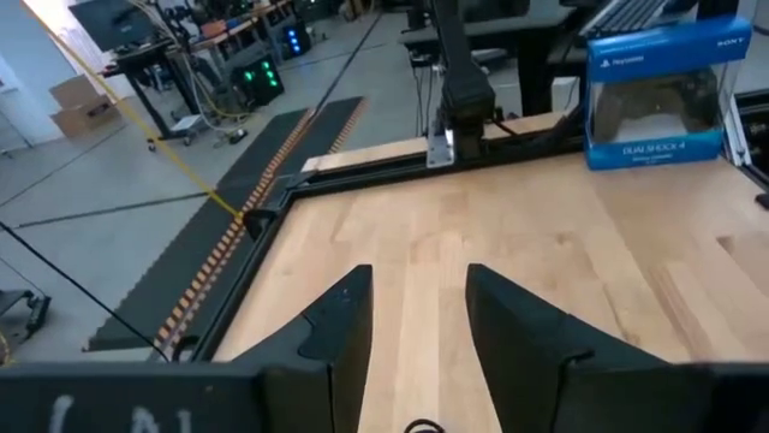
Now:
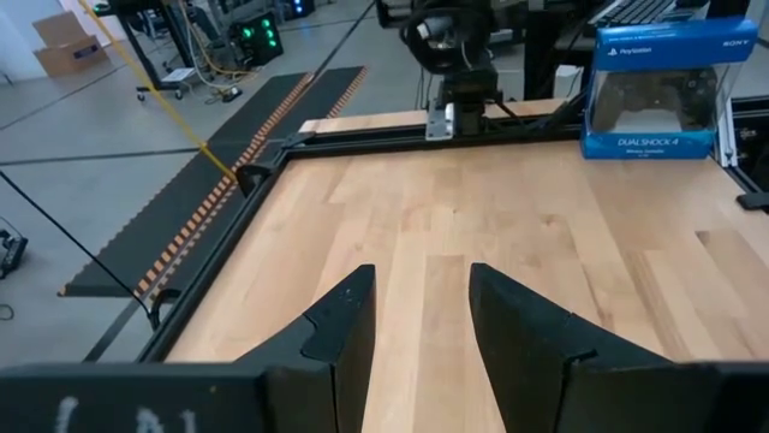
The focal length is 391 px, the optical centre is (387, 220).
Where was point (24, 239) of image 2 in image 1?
[47, 298]
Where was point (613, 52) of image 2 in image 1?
[605, 63]
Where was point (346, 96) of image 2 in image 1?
[346, 130]
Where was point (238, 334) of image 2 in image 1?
hidden
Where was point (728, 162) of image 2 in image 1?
[741, 161]
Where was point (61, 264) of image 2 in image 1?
[83, 320]
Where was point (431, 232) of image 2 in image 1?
[441, 263]
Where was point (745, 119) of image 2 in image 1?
[753, 114]
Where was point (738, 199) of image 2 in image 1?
[757, 198]
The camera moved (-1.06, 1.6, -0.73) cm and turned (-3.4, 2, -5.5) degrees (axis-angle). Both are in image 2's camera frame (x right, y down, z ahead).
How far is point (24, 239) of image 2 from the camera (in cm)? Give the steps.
Match in image 1: (47, 298)
Lens distortion: small
Without the rotation = (47, 298) rotated by (3.4, -2, 5.5) degrees = (20, 242)
Shift in x = 20 - 24 = -4 px, too small to triangulate
Depth by eye ≈ 225.1 cm
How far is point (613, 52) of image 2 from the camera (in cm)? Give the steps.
Match in image 1: (605, 63)
Lens distortion: small
Without the rotation = (605, 63) rotated by (3.4, -2, 5.5) degrees = (608, 60)
Shift in y = 60 - 52 = 8 px, too small to triangulate
Depth by eye ≈ 52.5 cm
